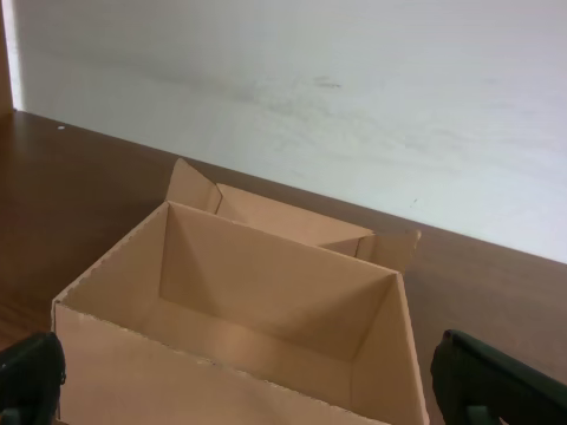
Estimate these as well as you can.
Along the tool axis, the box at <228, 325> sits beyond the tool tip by 18.9 centimeters.
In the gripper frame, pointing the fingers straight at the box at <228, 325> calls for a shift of 2.4 centimeters to the left and 16.5 centimeters down.
